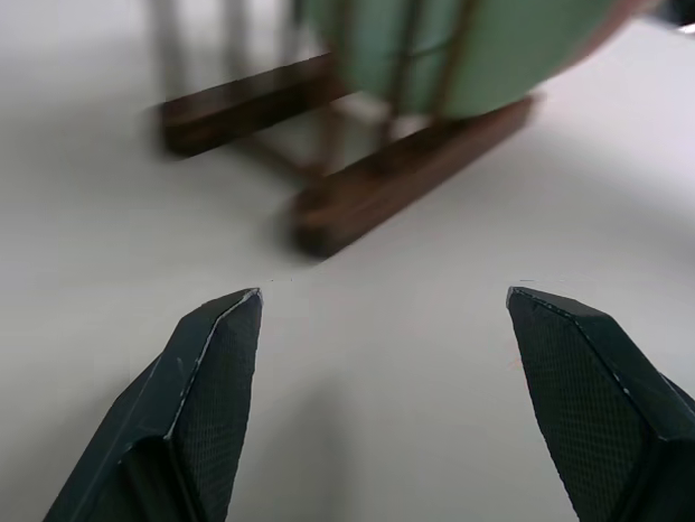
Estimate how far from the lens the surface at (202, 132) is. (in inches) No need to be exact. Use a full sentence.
From where the picture was taken, the surface at (202, 132) is about 8 inches away.

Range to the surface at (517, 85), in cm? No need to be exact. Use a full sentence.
Looking through the camera, the surface at (517, 85) is about 20 centimetres away.

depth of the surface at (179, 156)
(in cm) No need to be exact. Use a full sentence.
The surface at (179, 156) has a depth from the camera of 21 centimetres.

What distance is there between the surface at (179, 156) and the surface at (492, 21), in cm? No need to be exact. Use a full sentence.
The surface at (492, 21) lies at a distance from the surface at (179, 156) of about 15 centimetres.

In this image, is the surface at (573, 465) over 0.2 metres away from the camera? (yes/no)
no

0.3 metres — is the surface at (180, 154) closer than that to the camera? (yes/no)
yes

